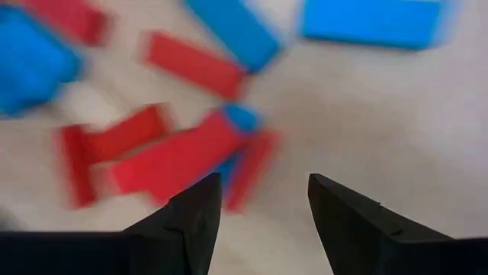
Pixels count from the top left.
If the gripper moved a little to the left in this view, would it get closer to the red bar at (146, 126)? Yes
With sorted(objs, key=lambda o: -o.x), would the red bar appear after or before a detection at the image's centre column? After
